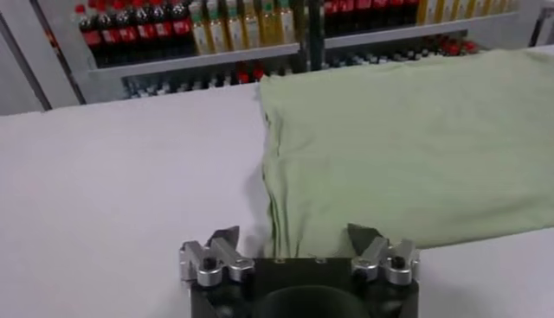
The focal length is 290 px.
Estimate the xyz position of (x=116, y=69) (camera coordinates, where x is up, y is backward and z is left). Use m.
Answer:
(0.394, -1.184, 0.672)

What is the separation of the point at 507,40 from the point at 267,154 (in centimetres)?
159.4

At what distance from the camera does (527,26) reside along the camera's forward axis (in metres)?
1.25

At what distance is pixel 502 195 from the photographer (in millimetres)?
263

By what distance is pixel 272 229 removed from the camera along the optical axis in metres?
0.26

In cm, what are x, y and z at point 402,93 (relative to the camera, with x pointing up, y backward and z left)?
(11.8, -47.8, -21.1)

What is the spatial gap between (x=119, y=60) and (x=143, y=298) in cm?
125.7

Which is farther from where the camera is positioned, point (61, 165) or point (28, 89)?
point (28, 89)

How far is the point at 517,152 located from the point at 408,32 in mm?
1117

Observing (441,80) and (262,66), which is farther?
(262,66)

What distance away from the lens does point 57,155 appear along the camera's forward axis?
0.41m

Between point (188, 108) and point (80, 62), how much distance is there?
3.263ft

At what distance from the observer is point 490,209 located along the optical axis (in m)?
0.25

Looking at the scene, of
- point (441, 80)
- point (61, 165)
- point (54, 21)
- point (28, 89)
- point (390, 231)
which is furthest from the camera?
point (28, 89)

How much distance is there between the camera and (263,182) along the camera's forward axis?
12.45 inches

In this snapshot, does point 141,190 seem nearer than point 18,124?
Yes

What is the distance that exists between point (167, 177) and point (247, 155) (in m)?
0.10

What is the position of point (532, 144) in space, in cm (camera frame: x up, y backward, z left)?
(2.2, -32.5, -29.4)

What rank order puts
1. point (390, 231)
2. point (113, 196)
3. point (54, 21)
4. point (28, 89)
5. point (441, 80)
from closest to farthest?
point (390, 231), point (113, 196), point (441, 80), point (54, 21), point (28, 89)

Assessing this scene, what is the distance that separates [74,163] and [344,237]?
0.37 meters

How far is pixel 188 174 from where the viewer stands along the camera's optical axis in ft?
1.13

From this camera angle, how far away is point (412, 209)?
26.0 centimetres

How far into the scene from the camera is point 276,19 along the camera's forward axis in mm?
1189
